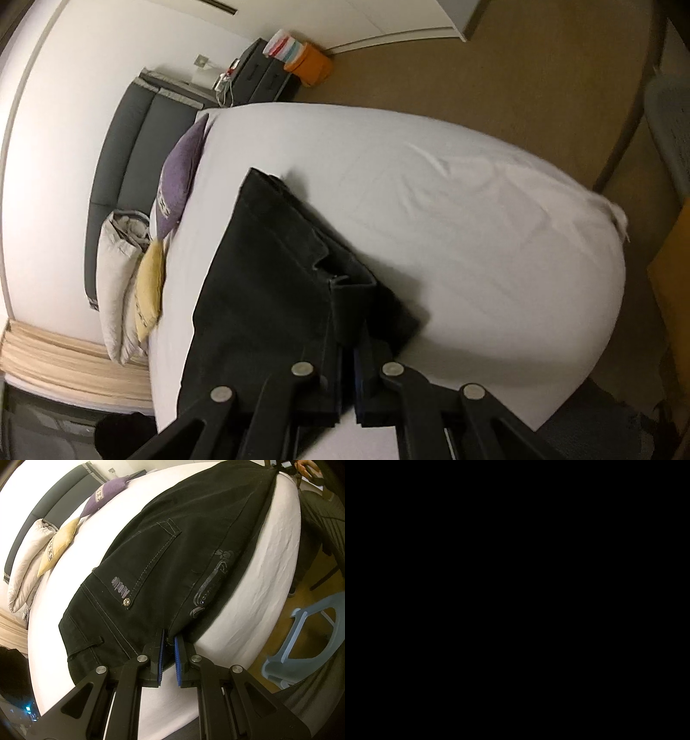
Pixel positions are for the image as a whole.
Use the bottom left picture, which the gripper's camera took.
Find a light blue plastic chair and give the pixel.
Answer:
(305, 638)

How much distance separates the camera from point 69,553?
547 mm

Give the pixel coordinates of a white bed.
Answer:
(269, 572)

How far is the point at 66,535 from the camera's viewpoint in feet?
1.952

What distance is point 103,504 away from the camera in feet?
2.147

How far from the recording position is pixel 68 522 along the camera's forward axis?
0.913 metres

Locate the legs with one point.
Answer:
(262,479)

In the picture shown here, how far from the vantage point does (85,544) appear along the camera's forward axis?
0.461 metres

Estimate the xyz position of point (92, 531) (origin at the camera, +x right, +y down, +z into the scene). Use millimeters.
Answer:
(-369, -327, 491)

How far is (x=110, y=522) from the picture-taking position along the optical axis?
427 millimetres

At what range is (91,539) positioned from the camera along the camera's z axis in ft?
1.451

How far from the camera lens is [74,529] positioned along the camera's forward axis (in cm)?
66.3
